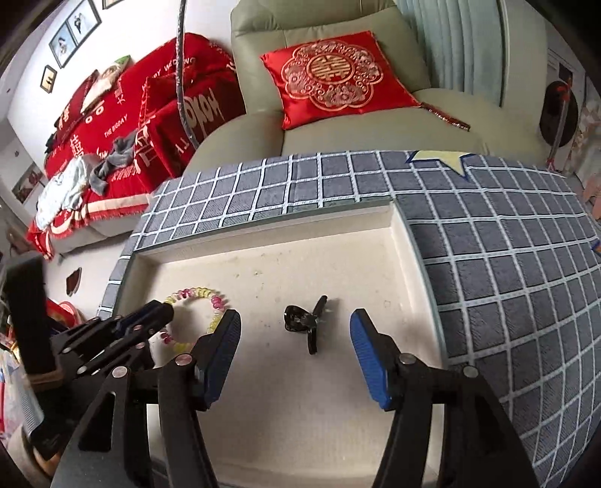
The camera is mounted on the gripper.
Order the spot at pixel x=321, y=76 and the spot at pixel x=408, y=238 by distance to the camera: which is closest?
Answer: the spot at pixel x=408, y=238
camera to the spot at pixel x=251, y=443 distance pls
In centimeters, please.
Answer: 12.6 centimetres
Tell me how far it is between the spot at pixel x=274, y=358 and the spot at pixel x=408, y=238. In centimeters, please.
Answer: 13.4 centimetres
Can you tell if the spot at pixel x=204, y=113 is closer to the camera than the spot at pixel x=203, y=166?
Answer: no
